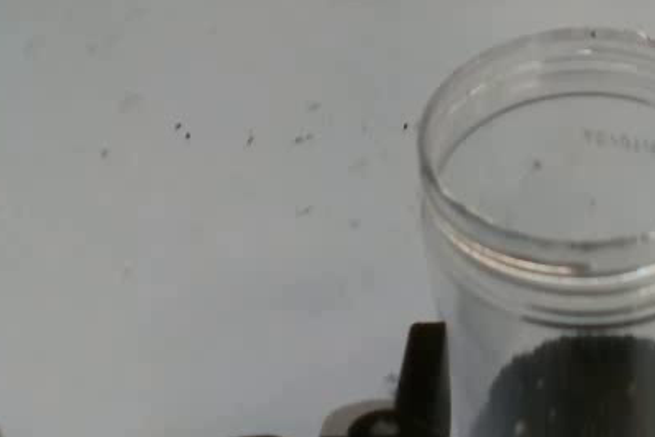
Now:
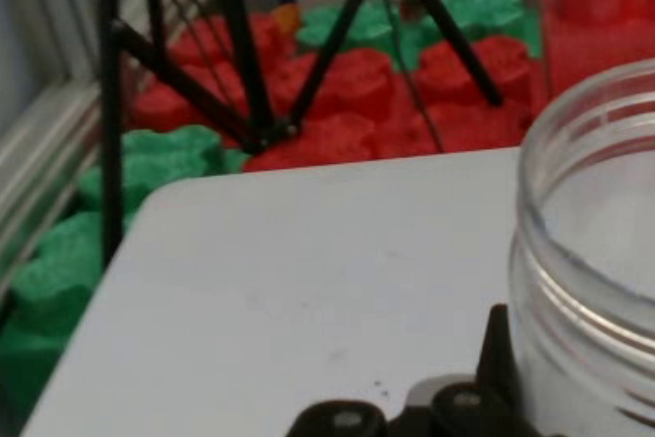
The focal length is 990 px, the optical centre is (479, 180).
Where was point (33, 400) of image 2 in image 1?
out of view
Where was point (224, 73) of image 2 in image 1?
out of view
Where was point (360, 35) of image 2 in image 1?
out of view
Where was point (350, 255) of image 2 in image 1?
out of view
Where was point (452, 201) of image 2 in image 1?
out of view
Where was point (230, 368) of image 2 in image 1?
[11, 123]
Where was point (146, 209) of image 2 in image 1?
out of view
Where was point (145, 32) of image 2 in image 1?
out of view
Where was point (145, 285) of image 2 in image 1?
out of view
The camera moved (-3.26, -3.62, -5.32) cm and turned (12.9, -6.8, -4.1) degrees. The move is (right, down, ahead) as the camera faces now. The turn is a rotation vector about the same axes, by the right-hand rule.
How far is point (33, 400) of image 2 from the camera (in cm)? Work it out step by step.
Same point in image 1: out of view, so can't triangulate
Depth: about 81.8 cm
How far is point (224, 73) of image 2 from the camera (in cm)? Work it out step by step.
Same point in image 1: out of view, so can't triangulate
Depth: about 111.5 cm
